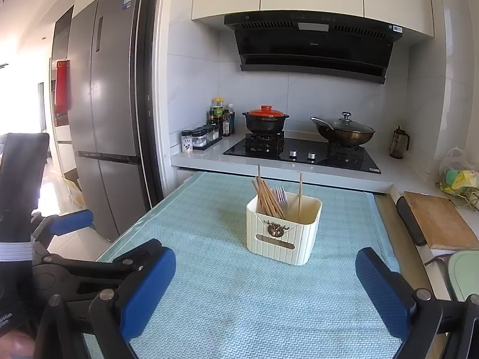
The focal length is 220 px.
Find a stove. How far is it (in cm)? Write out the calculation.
Location: (259, 146)
Edges: (238, 142), (371, 158)
Size in the image = √((371 - 238)² + (158 - 142)²) = 134 px
Real size ≈ 73.2 cm
Depth = focal length · real size / size in the image = 220 · 73.2 / 134 = 120.2 cm
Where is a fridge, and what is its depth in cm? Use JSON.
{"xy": [101, 113], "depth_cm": 93.8}
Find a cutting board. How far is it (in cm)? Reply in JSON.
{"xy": [445, 229], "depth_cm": 46.1}
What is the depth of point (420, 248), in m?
0.470
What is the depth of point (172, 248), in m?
0.516
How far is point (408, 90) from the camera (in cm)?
105.0
